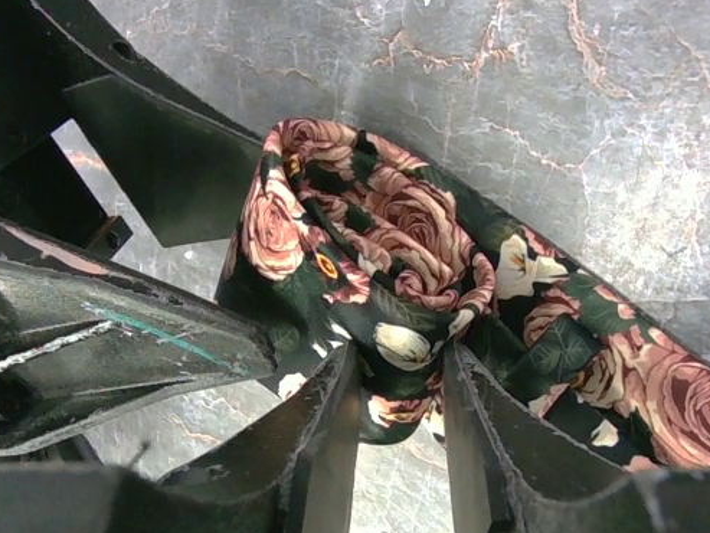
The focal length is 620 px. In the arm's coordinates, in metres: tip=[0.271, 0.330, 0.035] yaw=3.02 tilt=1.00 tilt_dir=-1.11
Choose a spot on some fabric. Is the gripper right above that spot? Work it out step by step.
Fabric: at (378, 260)
Spot straight below the gripper: (468, 340)
Error right in the image ≈ 0.002 m
Error up in the image ≈ 0.023 m
Image right, in the arm's axes = (cos(yaw), sin(yaw)) = (cos(3.02), sin(3.02)) = (-0.993, 0.121)
Image up, in the arm's axes = (-sin(yaw), cos(yaw)) = (-0.121, -0.993)
Move = error right × image right + error up × image up = 0.002 × (-0.993, 0.121) + 0.023 × (-0.121, -0.993) = (-0.005, -0.023) m
Target = tip + move = (0.271, 0.330) + (-0.005, -0.023) = (0.266, 0.307) m
Length of the move = √((-0.005)² + (-0.023)²) = 0.024 m
Lined up (within 0.02 m)? 0.024 ≥ 0.02, so no
